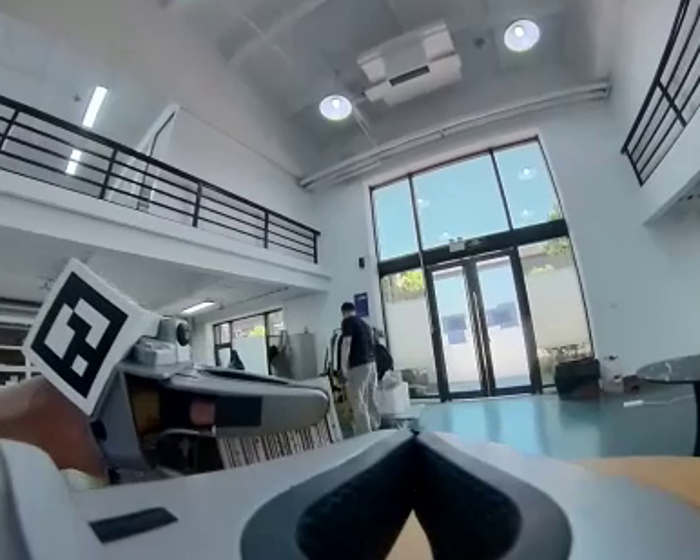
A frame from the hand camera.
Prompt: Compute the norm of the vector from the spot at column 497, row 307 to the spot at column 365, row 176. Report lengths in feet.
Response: 11.4 ft

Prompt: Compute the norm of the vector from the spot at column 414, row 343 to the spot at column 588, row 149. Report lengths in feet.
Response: 14.0 ft

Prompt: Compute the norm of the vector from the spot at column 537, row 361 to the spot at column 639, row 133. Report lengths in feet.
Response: 11.8 ft

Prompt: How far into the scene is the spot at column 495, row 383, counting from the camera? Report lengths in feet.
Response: 11.6 ft

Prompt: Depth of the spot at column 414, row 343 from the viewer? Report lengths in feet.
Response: 14.4 ft

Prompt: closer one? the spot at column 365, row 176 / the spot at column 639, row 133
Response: The spot at column 639, row 133

